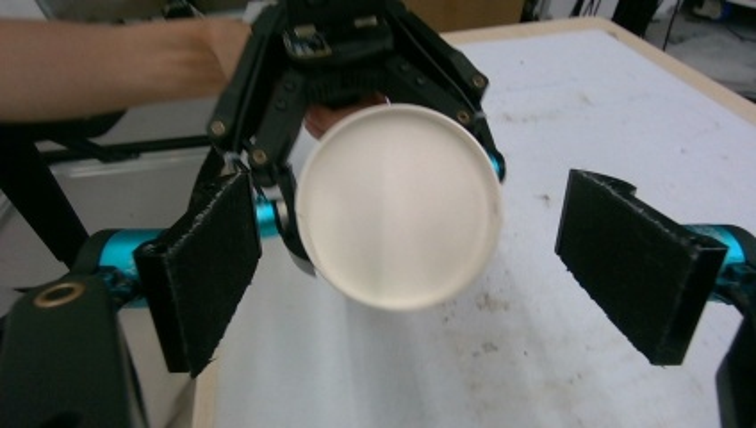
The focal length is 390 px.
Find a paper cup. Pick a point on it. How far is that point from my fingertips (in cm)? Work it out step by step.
Where the fingertips would meet: pixel (407, 243), depth ~ 11.2 cm
Paper cup: pixel (400, 189), depth ~ 10.4 cm
Forward = object depth - fingertip depth = 10.4 - 11.2 = -0.8 cm
Right of the fingertips ~ -0.3 cm
Down from the fingertips ~ -1.5 cm
Distance = sqrt(forward**2 + right**2 + down**2) = sqrt((-0.8)**2 + (-0.3)**2 + (-1.5)**2) = 1.7 cm
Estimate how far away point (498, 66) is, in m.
0.483
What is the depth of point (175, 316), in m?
0.068
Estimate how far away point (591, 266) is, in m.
0.091
